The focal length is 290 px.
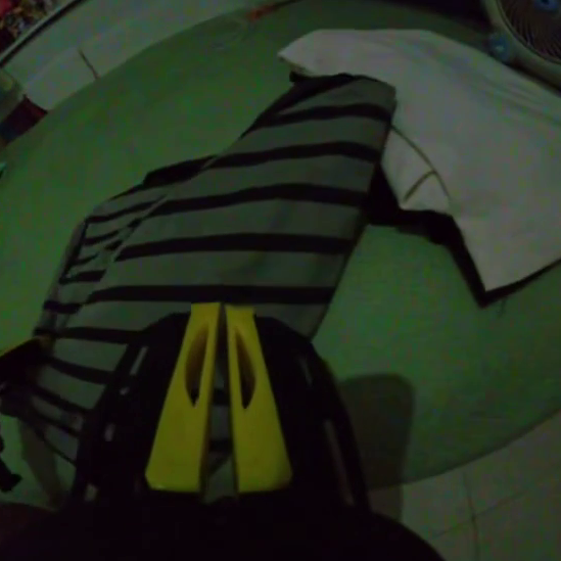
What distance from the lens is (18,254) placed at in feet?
1.43

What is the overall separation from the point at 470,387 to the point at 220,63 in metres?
0.81

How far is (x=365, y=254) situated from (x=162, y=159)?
0.36 m

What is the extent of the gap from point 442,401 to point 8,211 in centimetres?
104.6

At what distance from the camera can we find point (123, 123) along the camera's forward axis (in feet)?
1.92

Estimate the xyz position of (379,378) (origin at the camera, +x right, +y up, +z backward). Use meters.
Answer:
(0.080, -0.074, -0.215)

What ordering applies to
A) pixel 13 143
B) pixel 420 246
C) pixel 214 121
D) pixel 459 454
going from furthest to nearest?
1. pixel 13 143
2. pixel 214 121
3. pixel 420 246
4. pixel 459 454

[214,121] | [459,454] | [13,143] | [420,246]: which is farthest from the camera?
[13,143]

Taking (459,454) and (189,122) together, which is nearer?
(459,454)

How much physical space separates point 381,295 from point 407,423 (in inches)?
4.17

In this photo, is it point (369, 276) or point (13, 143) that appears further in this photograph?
point (13, 143)

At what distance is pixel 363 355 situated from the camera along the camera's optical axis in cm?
22.6

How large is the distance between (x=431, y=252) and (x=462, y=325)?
70 millimetres

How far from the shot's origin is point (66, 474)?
0.22 m

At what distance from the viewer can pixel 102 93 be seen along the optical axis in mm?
849

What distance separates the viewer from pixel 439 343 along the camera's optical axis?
216 mm

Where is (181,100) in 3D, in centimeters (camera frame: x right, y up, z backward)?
(-19.7, 40.0, -54.5)

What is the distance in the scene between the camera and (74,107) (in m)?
0.91

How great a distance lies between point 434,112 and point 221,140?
0.30 m

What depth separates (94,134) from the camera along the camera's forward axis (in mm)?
620

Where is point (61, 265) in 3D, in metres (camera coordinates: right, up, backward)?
(-0.321, 0.032, -0.349)

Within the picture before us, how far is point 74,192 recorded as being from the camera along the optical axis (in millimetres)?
476

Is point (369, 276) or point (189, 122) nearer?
point (369, 276)
